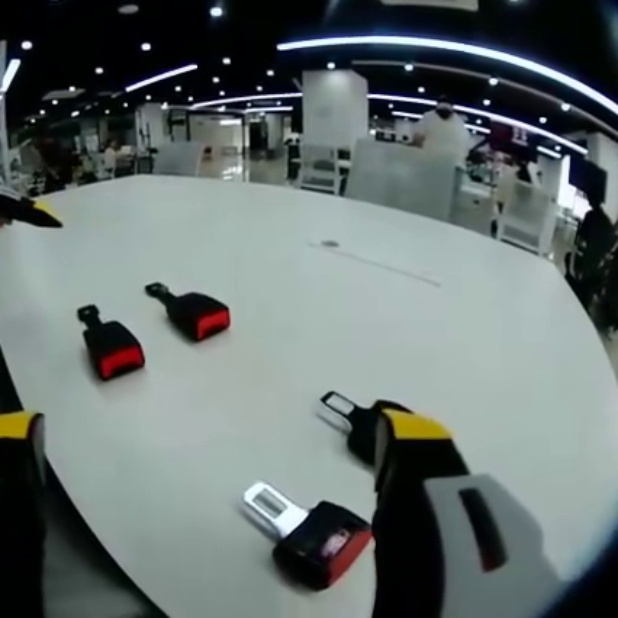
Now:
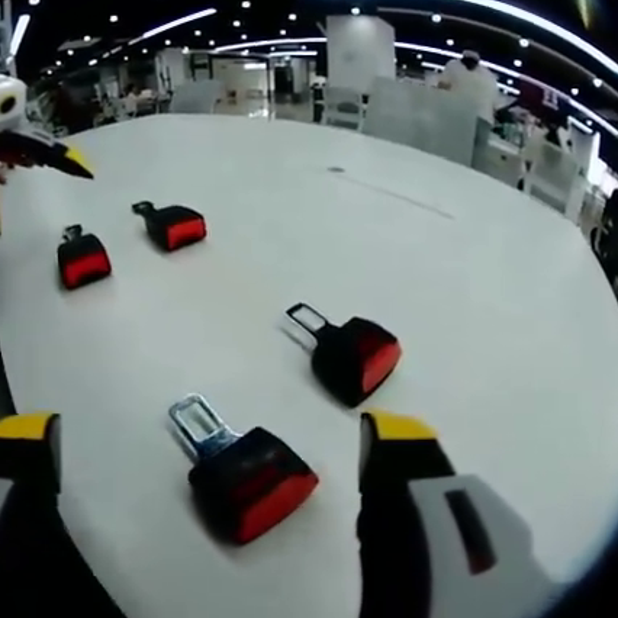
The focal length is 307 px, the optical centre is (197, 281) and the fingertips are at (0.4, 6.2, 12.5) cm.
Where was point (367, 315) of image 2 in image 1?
[388, 398]
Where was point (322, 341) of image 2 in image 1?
[354, 423]
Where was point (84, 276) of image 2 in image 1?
[119, 368]
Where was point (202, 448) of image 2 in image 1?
[279, 527]
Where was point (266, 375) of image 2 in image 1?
[312, 457]
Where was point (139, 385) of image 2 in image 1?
[202, 478]
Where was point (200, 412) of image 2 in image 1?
[269, 496]
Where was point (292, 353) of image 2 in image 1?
[330, 436]
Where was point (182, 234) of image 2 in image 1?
[210, 325]
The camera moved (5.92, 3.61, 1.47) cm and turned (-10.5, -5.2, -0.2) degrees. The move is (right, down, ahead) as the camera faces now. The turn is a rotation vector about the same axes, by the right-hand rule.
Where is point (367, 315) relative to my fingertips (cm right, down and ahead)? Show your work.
Match in image 1: (388, 398)
Lens distortion: too large to triangulate
Depth by eye ≈ 22.1 cm
Right of the camera ≈ 13.9 cm
Down from the camera ≈ 2.8 cm
Offset = (right, down, depth) − fingertips = (13.9, 2.8, 22.1) − (0.4, 6.2, 12.5) = (13.5, -3.4, 9.6) cm
Between the fingers? no
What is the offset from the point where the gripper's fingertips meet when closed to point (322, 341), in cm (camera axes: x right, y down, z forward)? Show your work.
Match in image 1: (354, 423)
Lens distortion: too large to triangulate
Depth by eye ≈ 17.9 cm
Right of the camera ≈ 7.9 cm
Down from the camera ≈ 3.8 cm
Offset = (right, down, depth) − fingertips = (7.9, 3.8, 17.9) − (0.4, 6.2, 12.5) = (7.5, -2.4, 5.4) cm
Between the fingers? no
